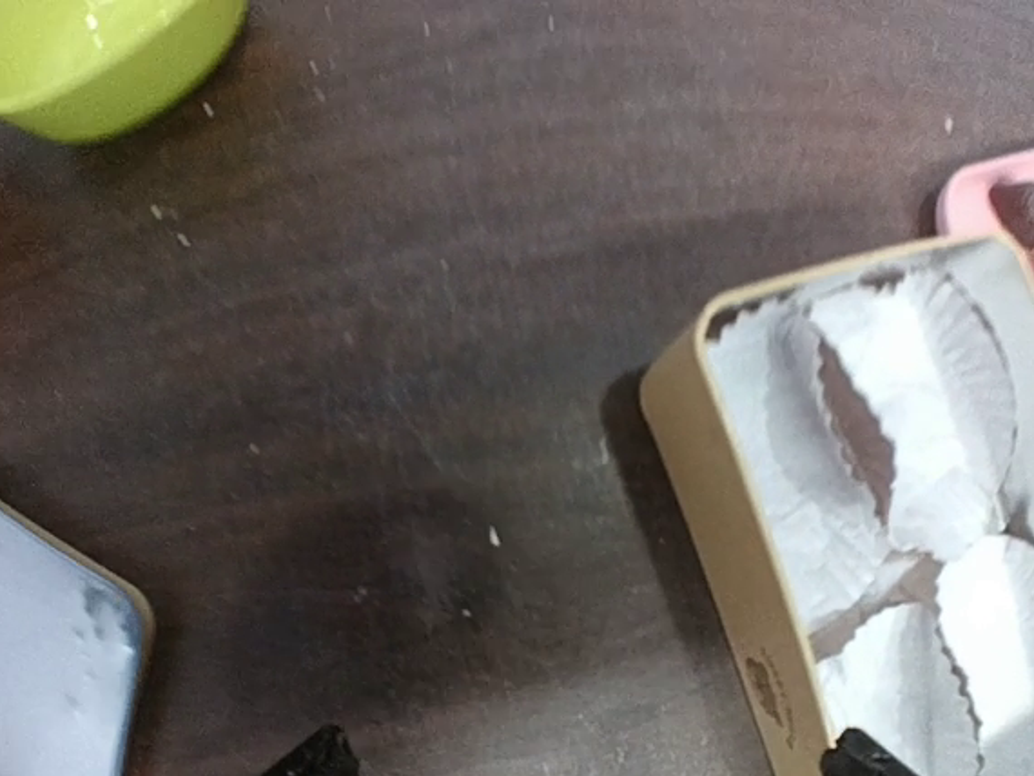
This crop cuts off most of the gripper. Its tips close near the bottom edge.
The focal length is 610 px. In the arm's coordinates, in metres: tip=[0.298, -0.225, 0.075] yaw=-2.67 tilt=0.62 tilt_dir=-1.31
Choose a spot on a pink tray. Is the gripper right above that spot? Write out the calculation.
Pink tray: at (962, 209)
Spot straight below the gripper: (555, 691)
Error right in the image ≈ 0.155 m
Error up in the image ≈ 0.166 m
Image right, in the arm's axes = (cos(yaw), sin(yaw)) = (cos(-2.67), sin(-2.67)) = (-0.891, -0.454)
Image up, in the arm's axes = (-sin(yaw), cos(yaw)) = (0.454, -0.891)
Move = error right · image right + error up · image up = 0.155 · (-0.891, -0.454) + 0.166 · (0.454, -0.891) = (-0.063, -0.218) m
New position = tip + move = (0.298, -0.225) + (-0.063, -0.218) = (0.235, -0.443) m
Length of the move = √((-0.063)² + (-0.218)²) = 0.227 m
Lined up (within 0.02 m)? 0.227 ≥ 0.02, so no
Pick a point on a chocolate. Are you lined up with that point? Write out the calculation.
Chocolate: at (1024, 203)
Spot straight below the gripper: (555, 691)
Error right in the image ≈ 0.182 m
Error up in the image ≈ 0.169 m
Image right, in the arm's axes = (cos(yaw), sin(yaw)) = (cos(-2.67), sin(-2.67)) = (-0.891, -0.454)
Image up, in the arm's axes = (-sin(yaw), cos(yaw)) = (0.454, -0.891)
Move = error right · image right + error up · image up = 0.182 · (-0.891, -0.454) + 0.169 · (0.454, -0.891) = (-0.085, -0.233) m
New position = tip + move = (0.298, -0.225) + (-0.085, -0.233) = (0.213, -0.458) m
Length of the move = √((-0.085)² + (-0.233)²) = 0.248 m
Lined up (within 0.02 m)? 0.248 ≥ 0.02, so no
